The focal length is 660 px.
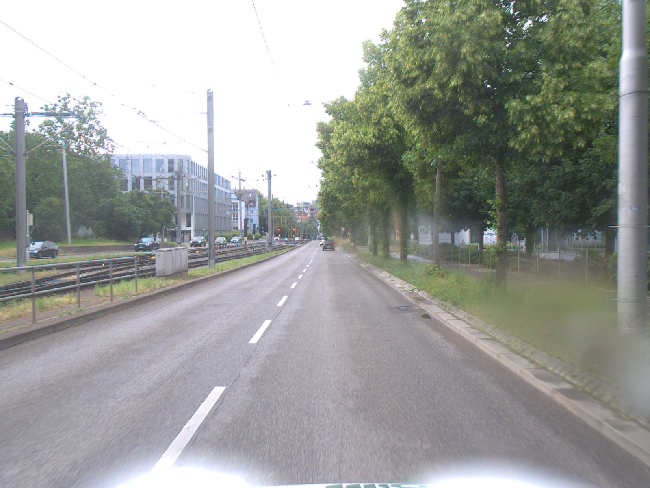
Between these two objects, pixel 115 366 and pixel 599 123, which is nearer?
pixel 115 366

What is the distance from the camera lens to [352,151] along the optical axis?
96.7 ft

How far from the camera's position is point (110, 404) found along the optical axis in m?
6.31

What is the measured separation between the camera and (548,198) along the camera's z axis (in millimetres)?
23753

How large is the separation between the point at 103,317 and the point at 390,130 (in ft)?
64.3

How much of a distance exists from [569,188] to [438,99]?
10.5 m

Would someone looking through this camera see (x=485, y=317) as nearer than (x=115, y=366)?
No

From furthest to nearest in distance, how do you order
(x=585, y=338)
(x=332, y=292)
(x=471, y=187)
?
(x=471, y=187)
(x=332, y=292)
(x=585, y=338)

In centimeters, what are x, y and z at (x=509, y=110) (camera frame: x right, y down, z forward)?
(381, -261, 1340)

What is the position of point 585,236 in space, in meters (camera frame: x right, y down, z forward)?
(9.31, -0.25, 23.21)

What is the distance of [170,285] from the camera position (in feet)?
66.1

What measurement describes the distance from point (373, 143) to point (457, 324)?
19.1 meters

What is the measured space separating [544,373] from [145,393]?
4.28m

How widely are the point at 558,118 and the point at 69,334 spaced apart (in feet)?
30.7

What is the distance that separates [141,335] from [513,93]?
8.51 meters

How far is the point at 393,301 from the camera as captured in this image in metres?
17.0

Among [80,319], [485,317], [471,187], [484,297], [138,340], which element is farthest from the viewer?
[471,187]

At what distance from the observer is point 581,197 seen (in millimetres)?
21654

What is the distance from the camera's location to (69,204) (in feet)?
240

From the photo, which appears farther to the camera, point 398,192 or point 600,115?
point 398,192

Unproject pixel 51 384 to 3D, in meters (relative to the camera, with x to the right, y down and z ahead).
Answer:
(-2.91, 1.42, 7.09)

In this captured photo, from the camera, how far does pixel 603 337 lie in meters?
8.69

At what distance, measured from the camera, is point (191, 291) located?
2013cm
